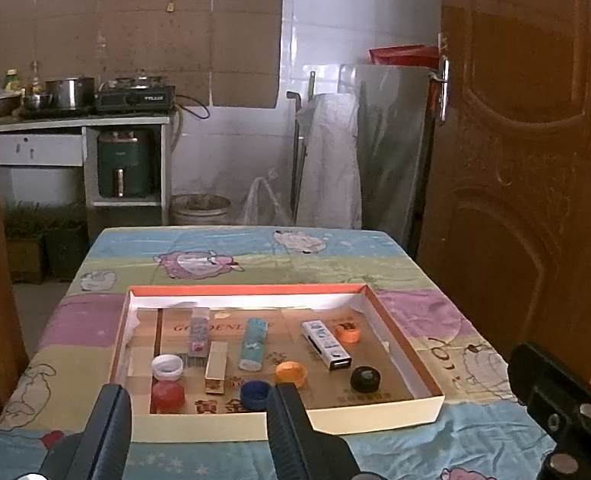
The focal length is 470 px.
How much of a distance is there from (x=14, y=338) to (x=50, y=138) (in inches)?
60.24

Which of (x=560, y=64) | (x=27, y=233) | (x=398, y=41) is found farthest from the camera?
(x=398, y=41)

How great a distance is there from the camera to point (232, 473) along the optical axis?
0.330 meters

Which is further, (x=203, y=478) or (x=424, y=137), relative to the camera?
(x=424, y=137)

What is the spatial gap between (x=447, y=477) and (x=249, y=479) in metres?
0.168

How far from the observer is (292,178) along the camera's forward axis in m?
2.403

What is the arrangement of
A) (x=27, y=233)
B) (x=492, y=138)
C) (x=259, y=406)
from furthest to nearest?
(x=27, y=233)
(x=492, y=138)
(x=259, y=406)

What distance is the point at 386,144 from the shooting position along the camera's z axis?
6.313 ft

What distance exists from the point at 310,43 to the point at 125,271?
195.0cm

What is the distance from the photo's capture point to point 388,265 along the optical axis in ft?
2.517

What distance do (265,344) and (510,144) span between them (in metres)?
0.747

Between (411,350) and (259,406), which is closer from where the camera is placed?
(259,406)

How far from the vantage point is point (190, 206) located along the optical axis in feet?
7.098

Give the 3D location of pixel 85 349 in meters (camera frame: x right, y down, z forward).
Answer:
(-0.221, 0.116, 0.450)

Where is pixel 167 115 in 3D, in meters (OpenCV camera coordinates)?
(-0.485, -0.496, 1.741)

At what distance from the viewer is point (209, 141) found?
2295 mm

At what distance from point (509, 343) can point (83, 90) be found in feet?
5.932

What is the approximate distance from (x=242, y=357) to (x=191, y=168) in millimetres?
1975

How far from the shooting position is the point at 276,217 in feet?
5.349

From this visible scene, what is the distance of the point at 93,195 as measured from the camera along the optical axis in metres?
1.856

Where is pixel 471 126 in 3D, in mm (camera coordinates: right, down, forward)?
(459, -289, 1114)

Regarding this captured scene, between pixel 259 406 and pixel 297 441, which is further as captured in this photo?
pixel 259 406

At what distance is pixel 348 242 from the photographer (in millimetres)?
852
